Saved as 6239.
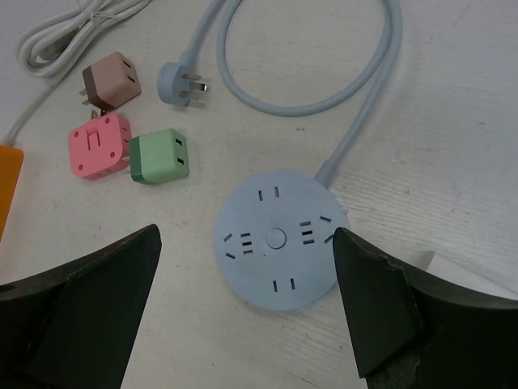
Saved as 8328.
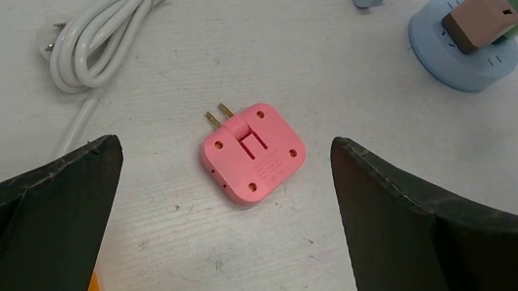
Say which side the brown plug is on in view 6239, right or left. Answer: Left
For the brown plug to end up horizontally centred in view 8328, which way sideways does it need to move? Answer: Left
